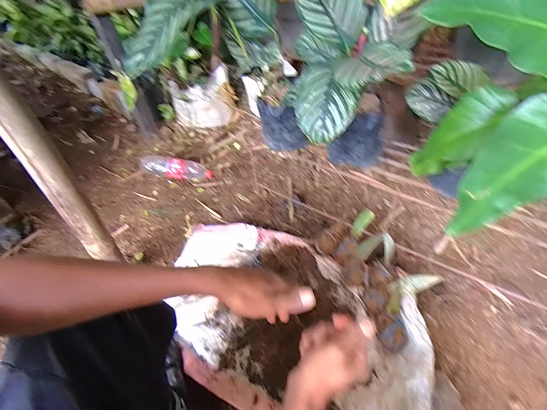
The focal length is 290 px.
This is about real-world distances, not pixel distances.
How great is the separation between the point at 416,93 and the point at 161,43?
0.571 m

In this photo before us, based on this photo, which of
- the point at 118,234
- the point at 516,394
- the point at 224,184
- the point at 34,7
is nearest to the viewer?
the point at 516,394

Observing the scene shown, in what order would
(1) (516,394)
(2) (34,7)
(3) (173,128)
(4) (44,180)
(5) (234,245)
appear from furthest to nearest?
1. (2) (34,7)
2. (3) (173,128)
3. (5) (234,245)
4. (1) (516,394)
5. (4) (44,180)

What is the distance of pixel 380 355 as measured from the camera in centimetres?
70.0

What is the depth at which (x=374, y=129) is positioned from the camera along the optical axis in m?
0.729

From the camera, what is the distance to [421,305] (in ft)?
2.583

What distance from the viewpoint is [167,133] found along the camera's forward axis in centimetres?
164.3

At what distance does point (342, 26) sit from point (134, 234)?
0.972 metres

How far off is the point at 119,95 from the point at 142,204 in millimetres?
726

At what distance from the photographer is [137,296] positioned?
1.043ft

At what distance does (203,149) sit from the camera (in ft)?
4.991

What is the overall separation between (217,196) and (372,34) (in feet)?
2.747

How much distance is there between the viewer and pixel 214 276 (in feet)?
1.122

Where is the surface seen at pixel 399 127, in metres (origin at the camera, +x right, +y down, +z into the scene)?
(0.561, -0.346, 1.278)

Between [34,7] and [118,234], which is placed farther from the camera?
[34,7]

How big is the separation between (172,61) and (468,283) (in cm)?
174.8

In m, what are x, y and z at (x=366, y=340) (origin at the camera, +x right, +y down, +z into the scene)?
(0.119, 0.174, 0.368)

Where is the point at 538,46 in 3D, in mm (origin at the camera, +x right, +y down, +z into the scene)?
(305, -182, 330)

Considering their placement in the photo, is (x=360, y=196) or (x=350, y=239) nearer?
(x=350, y=239)

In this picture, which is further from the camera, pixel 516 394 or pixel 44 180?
pixel 516 394

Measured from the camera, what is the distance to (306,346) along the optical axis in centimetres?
38.5

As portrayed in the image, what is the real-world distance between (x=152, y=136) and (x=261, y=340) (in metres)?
1.360

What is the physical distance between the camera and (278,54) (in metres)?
0.643
